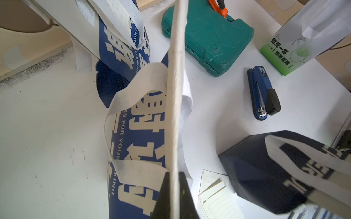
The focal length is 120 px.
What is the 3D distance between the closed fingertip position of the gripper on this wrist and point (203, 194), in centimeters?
25.3

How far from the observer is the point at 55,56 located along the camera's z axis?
335 mm

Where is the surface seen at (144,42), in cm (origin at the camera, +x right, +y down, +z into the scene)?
(-7.4, -15.1, 29.6)

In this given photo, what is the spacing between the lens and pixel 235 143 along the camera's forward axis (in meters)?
0.34

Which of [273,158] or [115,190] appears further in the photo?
[273,158]

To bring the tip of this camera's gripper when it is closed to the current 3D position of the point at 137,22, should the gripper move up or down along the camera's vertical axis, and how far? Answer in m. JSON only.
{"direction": "up", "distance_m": 0.217}

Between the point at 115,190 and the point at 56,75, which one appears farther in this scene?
the point at 56,75

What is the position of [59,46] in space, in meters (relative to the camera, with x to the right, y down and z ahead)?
(-0.328, -0.167, 0.345)

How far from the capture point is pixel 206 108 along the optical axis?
351 mm

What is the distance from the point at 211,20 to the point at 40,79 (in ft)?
1.61

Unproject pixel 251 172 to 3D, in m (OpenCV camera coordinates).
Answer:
(0.144, 0.112, 0.231)

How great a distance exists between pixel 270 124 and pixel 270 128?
13 millimetres

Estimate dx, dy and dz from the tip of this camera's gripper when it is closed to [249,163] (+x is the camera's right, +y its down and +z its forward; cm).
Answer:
(14.1, 4.6, 13.6)

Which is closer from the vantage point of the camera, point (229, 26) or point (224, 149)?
point (224, 149)

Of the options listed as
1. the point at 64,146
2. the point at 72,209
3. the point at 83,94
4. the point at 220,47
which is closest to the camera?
the point at 72,209

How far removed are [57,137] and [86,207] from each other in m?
0.16

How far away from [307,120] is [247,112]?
20.8cm

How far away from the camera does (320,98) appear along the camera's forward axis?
417 millimetres

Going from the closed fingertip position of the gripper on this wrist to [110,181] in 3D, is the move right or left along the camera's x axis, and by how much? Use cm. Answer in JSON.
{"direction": "left", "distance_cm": 8.3}

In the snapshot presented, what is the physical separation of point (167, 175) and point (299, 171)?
228 mm

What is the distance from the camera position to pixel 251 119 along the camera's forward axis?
1.186 feet

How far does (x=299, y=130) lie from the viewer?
1.226 ft

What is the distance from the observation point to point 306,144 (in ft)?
0.70

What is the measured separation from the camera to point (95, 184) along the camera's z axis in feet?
0.89

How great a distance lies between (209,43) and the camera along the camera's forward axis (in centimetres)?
34.2

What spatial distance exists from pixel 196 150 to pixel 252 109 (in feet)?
0.70

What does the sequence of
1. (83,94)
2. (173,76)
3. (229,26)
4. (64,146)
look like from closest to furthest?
(173,76) → (64,146) → (83,94) → (229,26)
